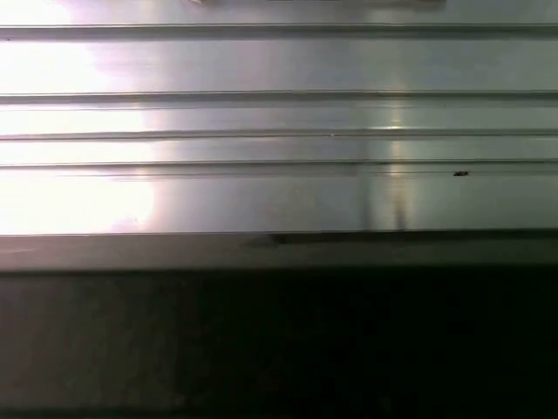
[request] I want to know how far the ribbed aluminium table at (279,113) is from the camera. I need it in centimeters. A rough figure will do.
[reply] Somewhere near 20 centimeters.
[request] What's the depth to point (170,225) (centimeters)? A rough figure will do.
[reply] Estimated at 21 centimeters.
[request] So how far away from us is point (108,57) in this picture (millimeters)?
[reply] Maybe 197 millimeters.
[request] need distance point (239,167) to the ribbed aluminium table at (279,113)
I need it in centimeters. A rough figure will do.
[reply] Approximately 4 centimeters.
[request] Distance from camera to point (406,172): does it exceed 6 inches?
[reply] Yes.
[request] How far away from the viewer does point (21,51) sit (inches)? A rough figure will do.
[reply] About 8 inches from the camera.
